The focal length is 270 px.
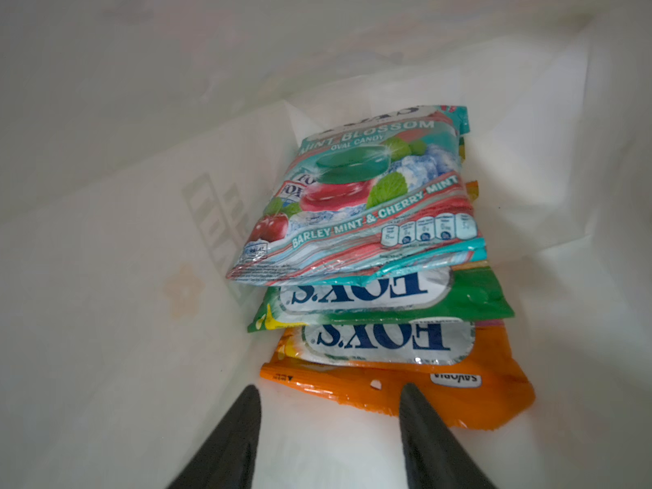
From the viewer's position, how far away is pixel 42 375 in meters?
0.092

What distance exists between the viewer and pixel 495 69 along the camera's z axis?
0.600 feet

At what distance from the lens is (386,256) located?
13.4 centimetres

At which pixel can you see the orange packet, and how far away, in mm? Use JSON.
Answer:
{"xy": [487, 389], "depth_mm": 132}

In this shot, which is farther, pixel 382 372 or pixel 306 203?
pixel 306 203

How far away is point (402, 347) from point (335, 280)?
0.169 feet

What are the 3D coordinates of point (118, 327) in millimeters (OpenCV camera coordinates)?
(-85, 32, 114)

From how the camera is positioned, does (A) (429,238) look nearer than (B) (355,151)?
Yes

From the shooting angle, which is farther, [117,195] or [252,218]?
[252,218]

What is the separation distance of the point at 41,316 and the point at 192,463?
73mm

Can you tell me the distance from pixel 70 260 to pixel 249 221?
0.103 meters

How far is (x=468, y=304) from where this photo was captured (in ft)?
0.420

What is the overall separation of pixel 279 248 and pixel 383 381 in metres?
0.090

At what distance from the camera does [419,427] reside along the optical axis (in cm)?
7.4

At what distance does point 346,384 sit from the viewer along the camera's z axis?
0.507 feet

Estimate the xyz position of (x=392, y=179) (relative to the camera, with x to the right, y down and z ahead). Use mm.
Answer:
(39, -35, 157)

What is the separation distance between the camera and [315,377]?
16.1 centimetres

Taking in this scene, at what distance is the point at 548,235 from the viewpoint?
0.661 ft
